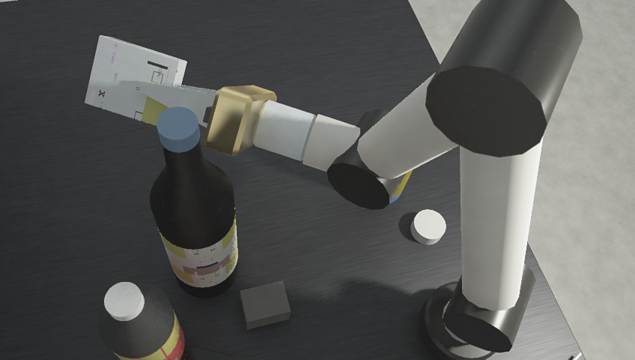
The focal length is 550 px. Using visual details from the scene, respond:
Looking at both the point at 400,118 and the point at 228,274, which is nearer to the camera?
the point at 400,118

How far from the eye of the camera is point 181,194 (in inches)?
18.16

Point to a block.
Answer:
(265,304)

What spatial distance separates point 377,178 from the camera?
52.9cm

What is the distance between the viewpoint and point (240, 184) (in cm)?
72.8

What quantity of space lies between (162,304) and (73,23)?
53.2cm

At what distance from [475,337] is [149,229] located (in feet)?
1.32

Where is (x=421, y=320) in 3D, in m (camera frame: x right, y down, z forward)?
(0.122, 0.165, 0.647)

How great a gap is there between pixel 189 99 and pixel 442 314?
36.7 cm

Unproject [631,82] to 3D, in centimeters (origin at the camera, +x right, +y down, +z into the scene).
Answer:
(109.7, -34.1, 192.6)

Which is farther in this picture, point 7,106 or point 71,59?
point 71,59

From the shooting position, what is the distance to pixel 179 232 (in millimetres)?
487

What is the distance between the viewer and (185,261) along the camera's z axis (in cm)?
54.9

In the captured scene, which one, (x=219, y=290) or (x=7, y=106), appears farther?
(x=7, y=106)

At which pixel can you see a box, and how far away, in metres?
(126, 77), 0.572 metres

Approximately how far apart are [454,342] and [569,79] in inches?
61.44

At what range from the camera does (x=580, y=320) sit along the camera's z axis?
1.47 meters

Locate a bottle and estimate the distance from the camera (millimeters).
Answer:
(140, 323), 478 millimeters

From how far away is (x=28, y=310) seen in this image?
0.62 m

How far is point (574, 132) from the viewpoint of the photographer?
178.9 centimetres
